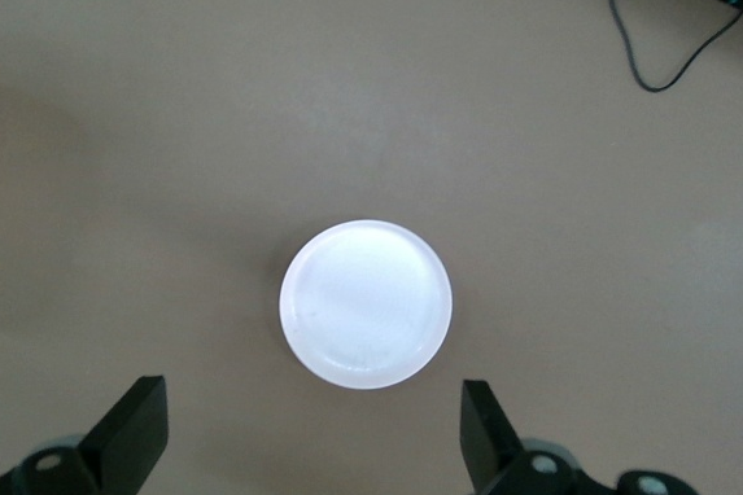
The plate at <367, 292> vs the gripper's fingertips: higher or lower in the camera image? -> Higher.
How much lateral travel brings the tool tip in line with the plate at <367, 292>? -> 3.1 cm right.
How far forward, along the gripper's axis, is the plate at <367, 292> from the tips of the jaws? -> 37.9 cm.
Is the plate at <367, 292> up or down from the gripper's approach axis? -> Down.
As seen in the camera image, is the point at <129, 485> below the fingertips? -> Yes.
